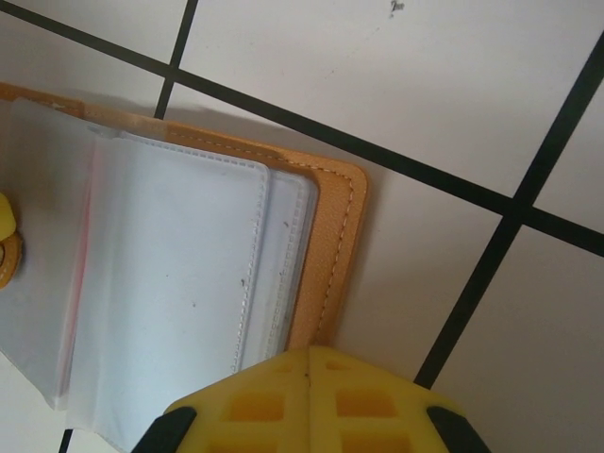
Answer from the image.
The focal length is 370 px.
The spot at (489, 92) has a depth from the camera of 76 mm.
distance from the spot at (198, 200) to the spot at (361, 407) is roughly 61 mm
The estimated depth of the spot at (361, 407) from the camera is 72 mm.
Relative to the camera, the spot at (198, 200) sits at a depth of 95 mm.
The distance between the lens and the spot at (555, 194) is 73 mm.
